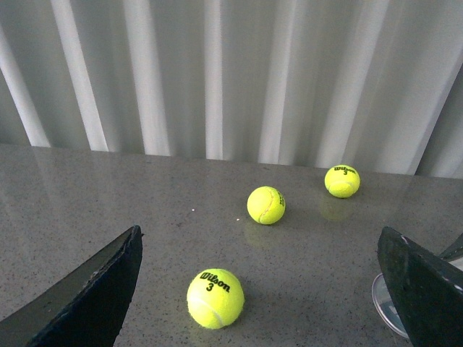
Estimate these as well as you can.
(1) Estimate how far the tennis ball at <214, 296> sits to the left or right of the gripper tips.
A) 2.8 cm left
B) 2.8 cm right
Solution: A
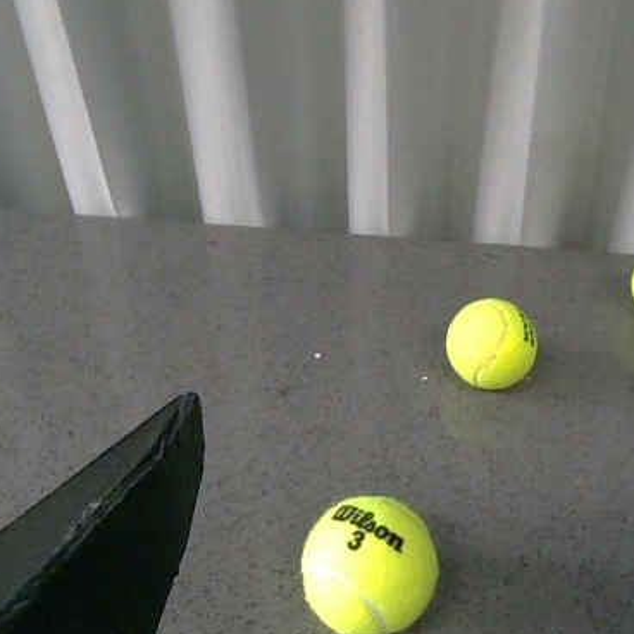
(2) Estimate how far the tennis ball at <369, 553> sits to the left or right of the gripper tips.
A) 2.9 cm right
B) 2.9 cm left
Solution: B
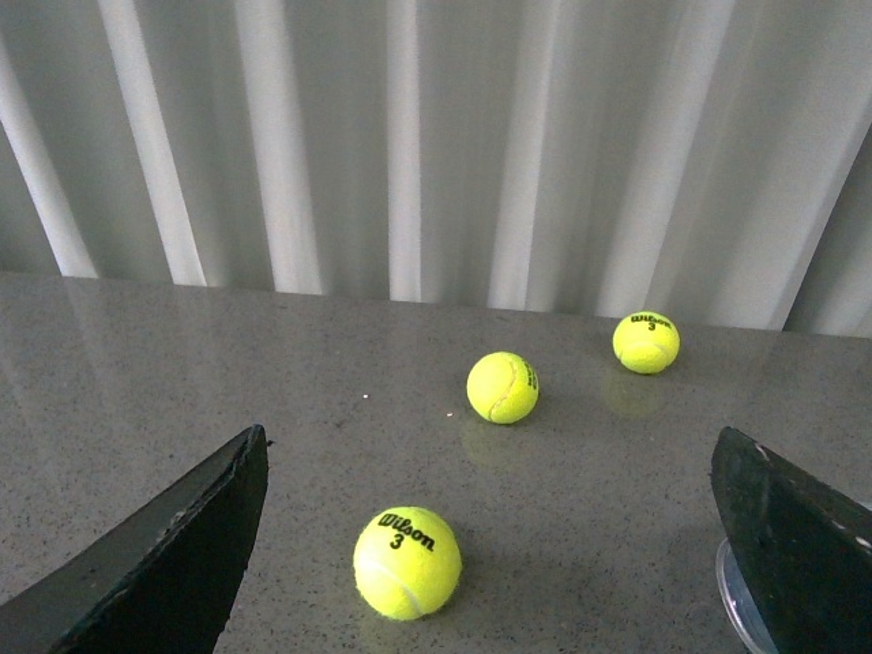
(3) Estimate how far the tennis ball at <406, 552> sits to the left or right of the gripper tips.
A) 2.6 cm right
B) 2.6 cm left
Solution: B
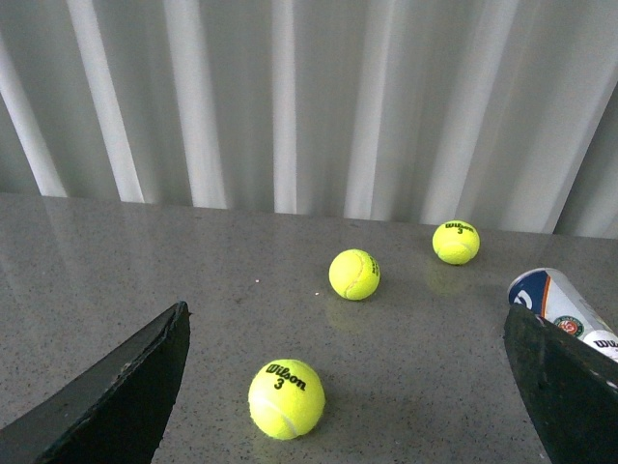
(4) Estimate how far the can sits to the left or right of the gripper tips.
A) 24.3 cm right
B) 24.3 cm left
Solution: A
